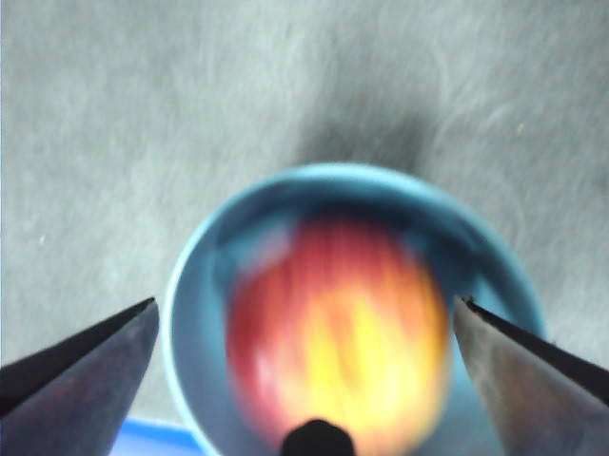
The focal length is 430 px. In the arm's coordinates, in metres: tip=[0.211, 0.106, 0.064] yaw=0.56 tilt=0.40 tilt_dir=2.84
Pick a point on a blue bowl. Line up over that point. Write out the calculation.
Blue bowl: pixel (191, 285)
Where the gripper would land: (311, 309)
Offset right in the image: about -0.044 m
Offset up in the image: about 0.004 m
Image right, in the arm's axes = (cos(yaw), sin(yaw)) = (cos(0.56), sin(0.56)) = (0.847, 0.531)
Image up, in the arm's axes = (-sin(yaw), cos(yaw)) = (-0.531, 0.847)
Move = offset right * image right + offset up * image up = -0.044 * (0.847, 0.531) + 0.004 * (-0.531, 0.847) = (-0.039, -0.020) m
Goal = tip + move = (0.211, 0.106) + (-0.039, -0.020) = (0.172, 0.086) m
Distance to move = sqrt((-0.039)^2 + (-0.020)^2) = 0.044 m
Lined up already (within 0.02 m)? 0.044 >= 0.02, so no
